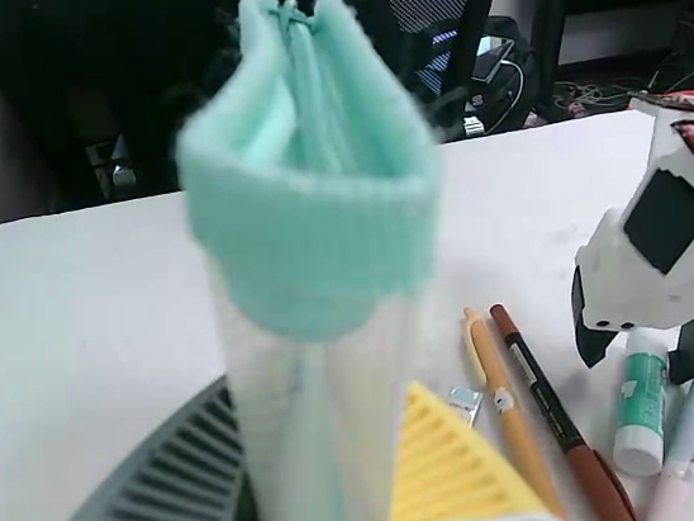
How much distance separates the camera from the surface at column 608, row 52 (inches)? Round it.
76 inches, roughly.
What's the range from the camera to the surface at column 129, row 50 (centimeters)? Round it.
Estimated at 68 centimeters.
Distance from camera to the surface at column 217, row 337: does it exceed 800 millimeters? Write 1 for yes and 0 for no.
0
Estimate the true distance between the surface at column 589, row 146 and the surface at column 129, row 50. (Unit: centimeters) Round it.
Somewhere around 53 centimeters.
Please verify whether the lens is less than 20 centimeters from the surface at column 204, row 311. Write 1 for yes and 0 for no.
0
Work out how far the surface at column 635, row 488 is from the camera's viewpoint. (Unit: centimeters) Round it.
I'd say 26 centimeters.
